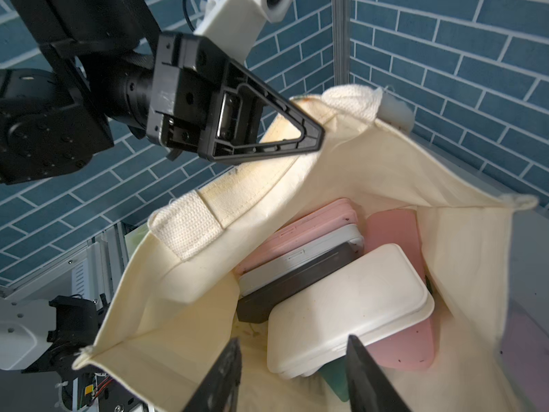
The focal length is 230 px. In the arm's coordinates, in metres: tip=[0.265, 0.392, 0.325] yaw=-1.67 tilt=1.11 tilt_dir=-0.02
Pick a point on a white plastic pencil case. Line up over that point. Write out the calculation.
White plastic pencil case: at (346, 299)
Spot straight below the gripper: (321, 381)
Error right in the picture: about 0.038 m
Error up in the picture: about 0.069 m
Picture right, in the arm's axes = (cos(yaw), sin(yaw)) = (cos(-1.67), sin(-1.67)) = (-0.099, -0.995)
Picture up, in the arm's axes = (-sin(yaw), cos(yaw)) = (0.995, -0.099)
Move = error right * picture right + error up * picture up = 0.038 * (-0.099, -0.995) + 0.069 * (0.995, -0.099) = (0.065, -0.045) m
Goal = tip + move = (0.265, 0.392) + (0.065, -0.045) = (0.330, 0.347) m
Length of the move = sqrt(0.065^2 + (-0.045)^2) = 0.079 m
Lined up to begin with (within 0.02 m)? 0.079 >= 0.02, so no
